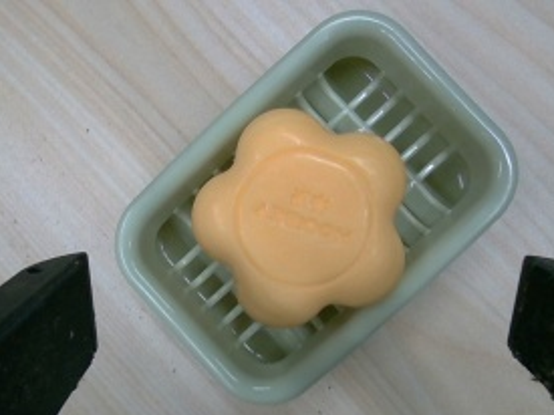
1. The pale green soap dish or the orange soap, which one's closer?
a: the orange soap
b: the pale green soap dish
a
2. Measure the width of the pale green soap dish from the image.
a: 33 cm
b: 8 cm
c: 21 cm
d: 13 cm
b
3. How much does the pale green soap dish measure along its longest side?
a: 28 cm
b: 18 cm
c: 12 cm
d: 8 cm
c
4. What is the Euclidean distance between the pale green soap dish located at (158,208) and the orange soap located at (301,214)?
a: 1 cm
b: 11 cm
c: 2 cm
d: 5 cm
d
